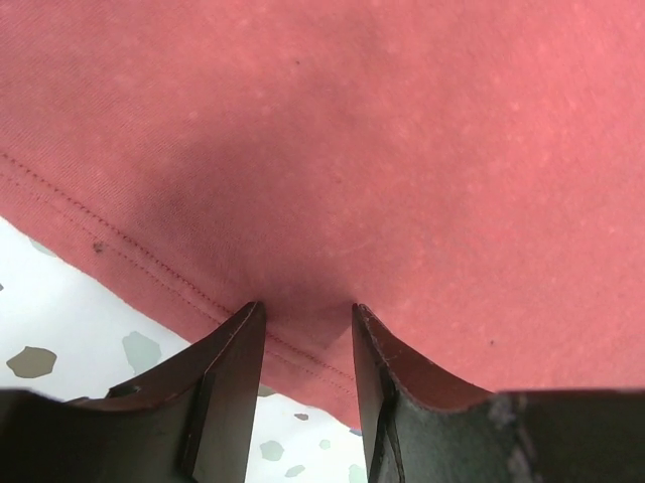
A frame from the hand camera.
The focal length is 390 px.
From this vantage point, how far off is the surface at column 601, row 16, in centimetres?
Roughly 12.4 cm.
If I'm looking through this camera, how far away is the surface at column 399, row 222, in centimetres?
Close to 14.5 cm.
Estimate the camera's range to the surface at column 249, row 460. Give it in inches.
About 7.5 in.
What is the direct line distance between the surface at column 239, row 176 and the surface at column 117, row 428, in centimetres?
I'd say 9.5 cm.
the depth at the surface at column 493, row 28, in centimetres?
The surface at column 493, row 28 sits about 12.2 cm away.
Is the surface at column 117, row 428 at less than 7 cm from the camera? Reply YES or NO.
YES
